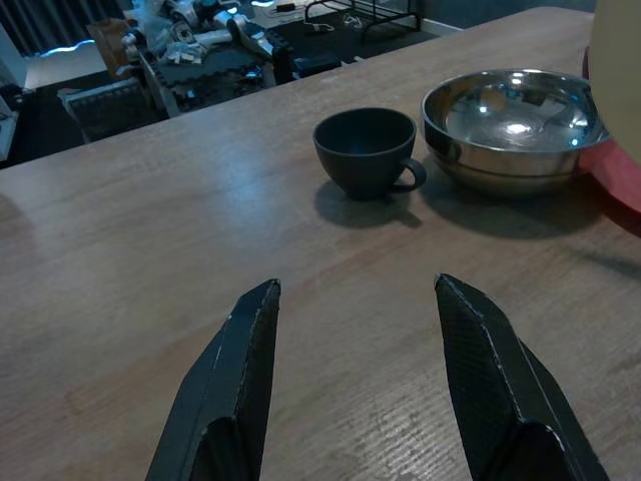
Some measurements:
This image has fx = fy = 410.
how far apart pixel (380, 403) and the shiny steel bowl seen at (513, 124) around 28.9 cm
how far away is pixel (176, 201) from pixel (350, 77) around 35.9 cm
Estimate how far from the lens pixel (176, 201) is. around 44.7 cm
From this vantage point, how far off is the shiny steel bowl seen at (513, 124)? around 38.4 cm
i need the depth for pixel (169, 51) around 149.2 cm
